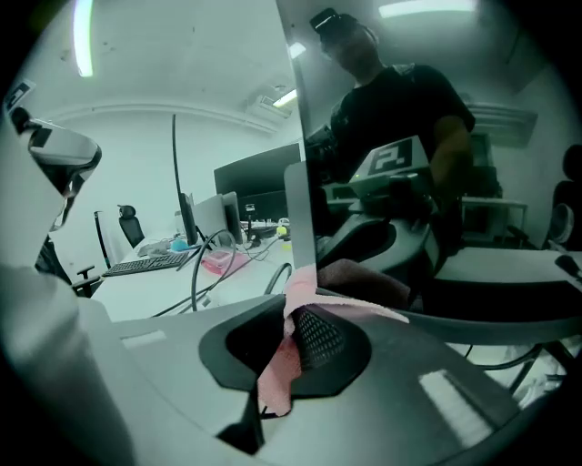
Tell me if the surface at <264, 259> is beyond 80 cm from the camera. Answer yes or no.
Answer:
no
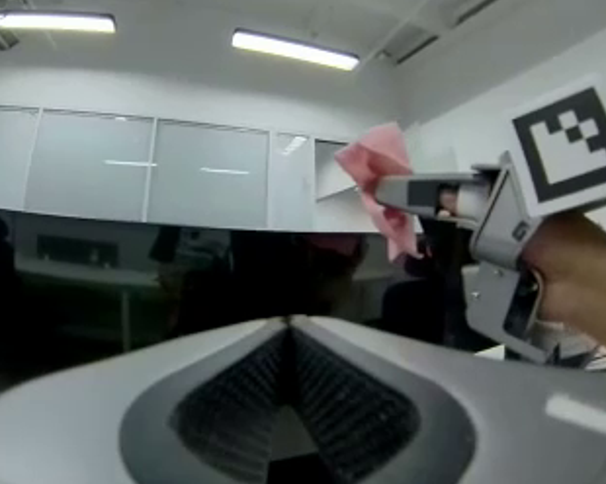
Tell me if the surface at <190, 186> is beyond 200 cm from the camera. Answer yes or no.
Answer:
yes
